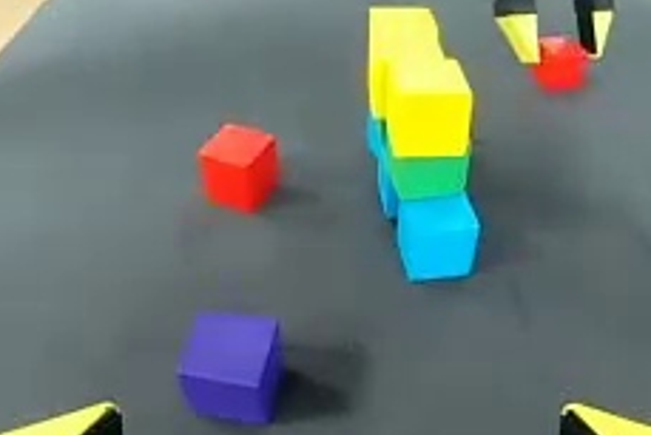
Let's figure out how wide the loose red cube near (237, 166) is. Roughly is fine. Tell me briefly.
The loose red cube near (237, 166): about 41 mm.
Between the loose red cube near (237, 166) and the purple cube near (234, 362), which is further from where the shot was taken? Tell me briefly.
The loose red cube, by depth.
